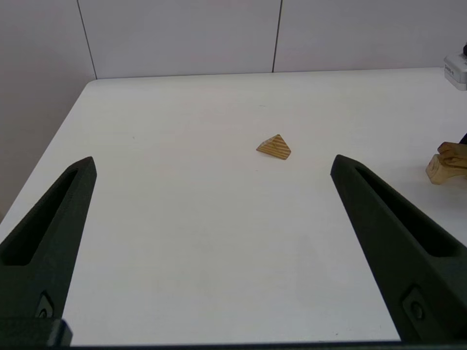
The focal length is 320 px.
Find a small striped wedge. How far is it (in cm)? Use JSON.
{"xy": [274, 146], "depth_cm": 47.7}
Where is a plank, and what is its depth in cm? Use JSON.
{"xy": [463, 151], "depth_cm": 38.6}
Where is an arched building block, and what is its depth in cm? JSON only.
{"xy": [443, 173], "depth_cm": 39.9}
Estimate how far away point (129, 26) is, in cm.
64.6
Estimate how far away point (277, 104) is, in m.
0.597
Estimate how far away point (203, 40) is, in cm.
66.5
